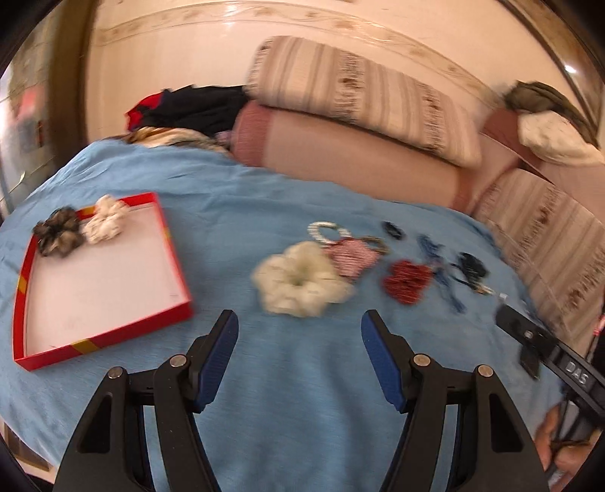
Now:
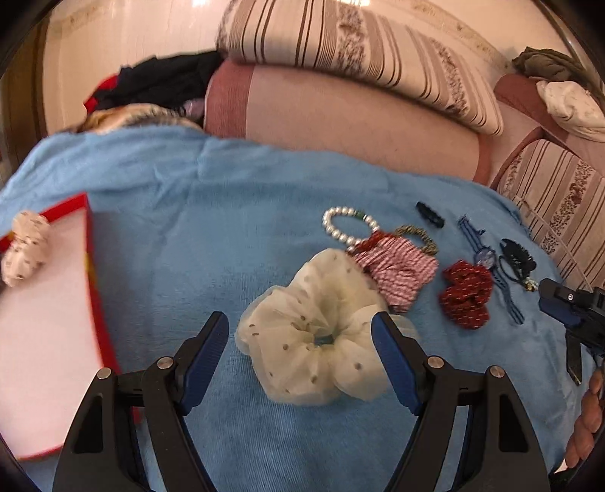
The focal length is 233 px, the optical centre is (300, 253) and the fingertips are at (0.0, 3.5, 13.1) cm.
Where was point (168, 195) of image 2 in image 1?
[213, 203]
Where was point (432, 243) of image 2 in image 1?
[387, 248]
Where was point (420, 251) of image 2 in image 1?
[372, 249]
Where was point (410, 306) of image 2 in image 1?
[354, 278]
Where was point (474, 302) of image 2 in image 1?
[407, 285]
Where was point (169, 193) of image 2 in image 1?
[214, 202]
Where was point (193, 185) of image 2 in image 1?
[229, 199]
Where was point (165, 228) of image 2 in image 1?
[211, 224]
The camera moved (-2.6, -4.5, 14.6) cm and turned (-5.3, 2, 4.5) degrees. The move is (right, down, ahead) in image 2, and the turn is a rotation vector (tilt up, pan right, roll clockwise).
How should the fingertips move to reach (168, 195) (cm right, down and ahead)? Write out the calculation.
Match in image 1: (213, 203)
Lens distortion: too large to triangulate
Depth by eye ~ 23.6 cm
Right of the camera ~ -15.7 cm
Down from the camera ~ -6.9 cm
From the fingertips = (right, down, depth) - fingertips = (-15.7, -6.9, 23.6) - (0.0, 3.5, 13.1) = (-15.7, -10.4, 10.5) cm
Would the fingertips close on that exact spot? no
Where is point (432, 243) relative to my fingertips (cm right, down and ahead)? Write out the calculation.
Match in image 1: (387, 248)
Lens distortion: too large to triangulate
Depth by eye ~ 26.2 cm
Right of the camera ~ 16.7 cm
Down from the camera ~ -1.2 cm
From the fingertips = (right, down, depth) - fingertips = (16.7, -1.2, 26.2) - (0.0, 3.5, 13.1) = (16.7, -4.7, 13.1) cm
Would the fingertips close on that exact spot? no
